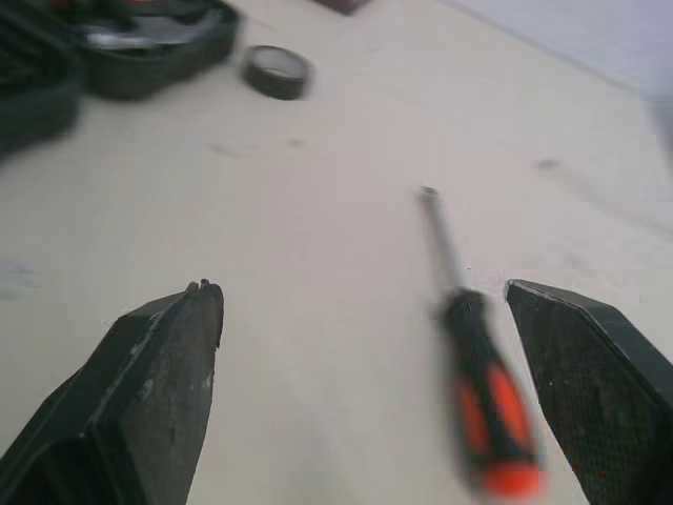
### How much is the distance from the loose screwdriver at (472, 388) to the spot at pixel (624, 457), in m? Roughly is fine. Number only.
0.12

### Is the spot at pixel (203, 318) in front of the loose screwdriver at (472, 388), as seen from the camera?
Yep

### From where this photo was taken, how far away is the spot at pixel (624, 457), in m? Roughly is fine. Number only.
0.06

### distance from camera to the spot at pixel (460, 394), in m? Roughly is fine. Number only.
0.18

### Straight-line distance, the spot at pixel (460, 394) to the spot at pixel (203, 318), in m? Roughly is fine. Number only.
0.13

